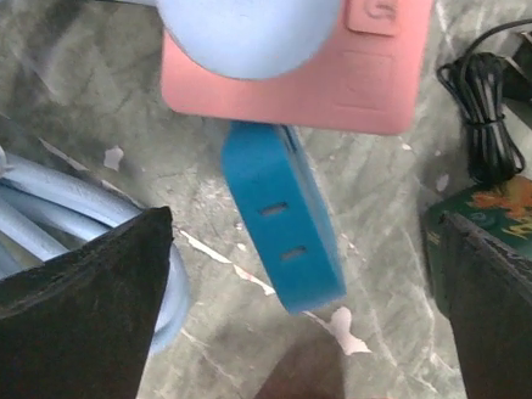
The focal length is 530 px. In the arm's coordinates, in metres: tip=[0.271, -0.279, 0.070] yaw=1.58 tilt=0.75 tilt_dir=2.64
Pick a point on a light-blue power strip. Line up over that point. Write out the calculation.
Light-blue power strip: pixel (268, 174)
Spot straight below the gripper: (304, 220)
Gap right in the image ≈ -0.016 m
Gap up in the image ≈ 0.019 m
Image right, in the arm's axes = (cos(yaw), sin(yaw)) = (cos(1.58), sin(1.58)) = (-0.009, 1.000)
Image up, in the arm's axes = (-sin(yaw), cos(yaw)) = (-1.000, -0.009)
Move = gap right × image right + gap up × image up = -0.016 × (-0.009, 1.000) + 0.019 × (-1.000, -0.009) = (-0.019, -0.016) m
New position = tip + move = (0.271, -0.279) + (-0.019, -0.016) = (0.252, -0.295) m
Length of the move = √((-0.019)² + (-0.016)²) = 0.025 m
Lined up before the move (within 0.02 m)? 0.025 ≥ 0.02, so no
